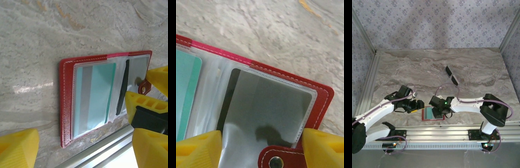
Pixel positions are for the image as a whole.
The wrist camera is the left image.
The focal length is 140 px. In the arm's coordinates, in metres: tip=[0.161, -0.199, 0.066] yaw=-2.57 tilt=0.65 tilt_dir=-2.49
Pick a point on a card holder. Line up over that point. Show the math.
Card holder: pixel (62, 105)
Going straight down, the gripper lands at: (50, 101)
Error right in the image ≈ 0.011 m
Error up in the image ≈ -0.006 m
Image right, in the arm's axes = (cos(yaw), sin(yaw)) = (cos(-2.57), sin(-2.57)) = (-0.841, -0.541)
Image up, in the arm's axes = (-sin(yaw), cos(yaw)) = (0.541, -0.841)
Move = error right × image right + error up × image up = 0.011 × (-0.841, -0.541) + (-0.006) × (0.541, -0.841) = (-0.012, -0.001) m
Goal = tip + move = (0.161, -0.199) + (-0.012, -0.001) = (0.149, -0.200) m
Distance to move = √((-0.012)² + (-0.001)²) = 0.012 m
Lined up already (within 0.02 m)? 0.012 < 0.02, so yes
